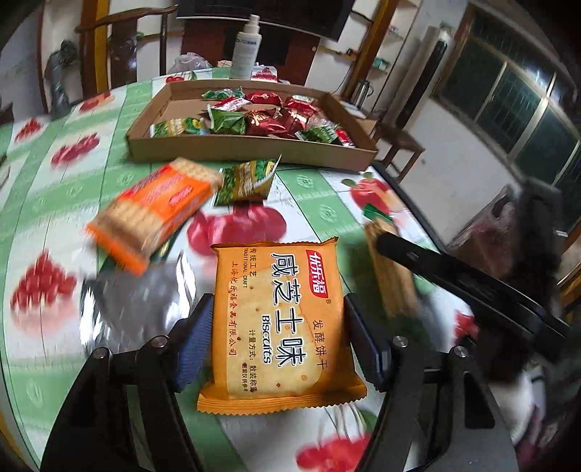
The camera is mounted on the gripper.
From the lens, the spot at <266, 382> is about 3.3 in away.
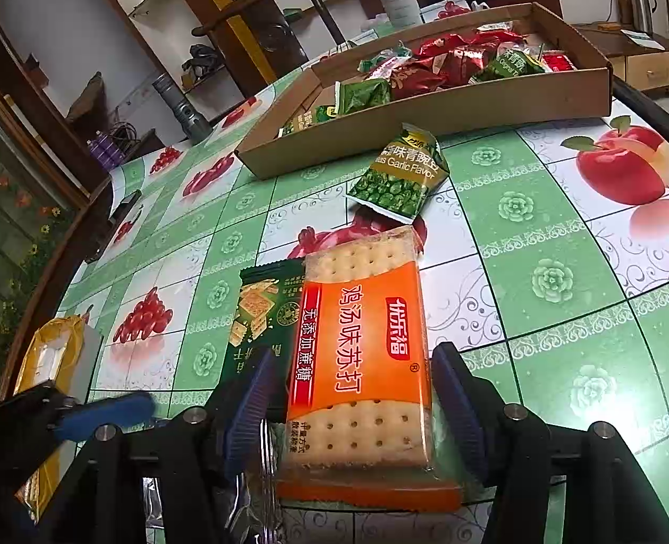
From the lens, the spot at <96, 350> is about 10.0 in away.
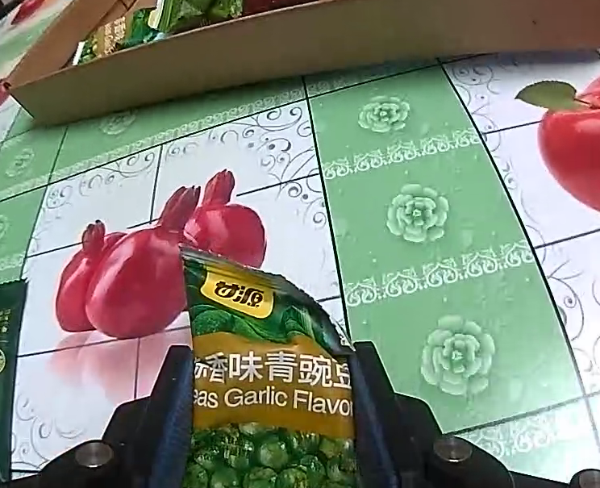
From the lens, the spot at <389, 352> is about 5.1 in away.
